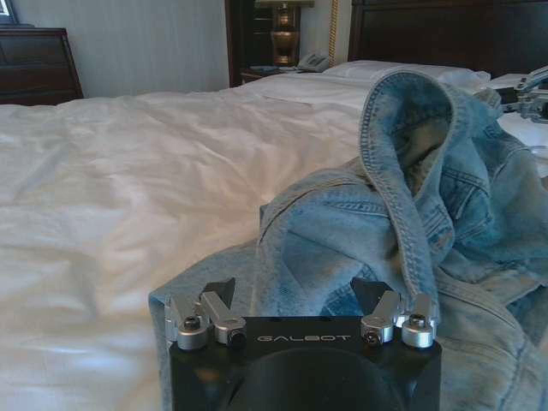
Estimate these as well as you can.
The estimated depth of the surface at column 223, row 77 from the camera is 12.3 ft.
From where the picture was taken, the surface at column 282, row 18 is about 8.2 ft away.
From where the picture was taken, the surface at column 26, row 67 is about 7.6 ft away.
Along the optical axis, the surface at column 144, row 85 is offset behind the surface at column 498, row 294 by 9.6 ft.
Of the surface at column 515, row 38 and the surface at column 241, row 44, the one in front from the camera's view is the surface at column 515, row 38.
A string stretched from the surface at column 241, row 44 to the surface at column 498, row 294 would measure 12.3 ft.
The direct distance between the surface at column 26, row 67 and the surface at column 282, row 18 works out to 6.0 ft.
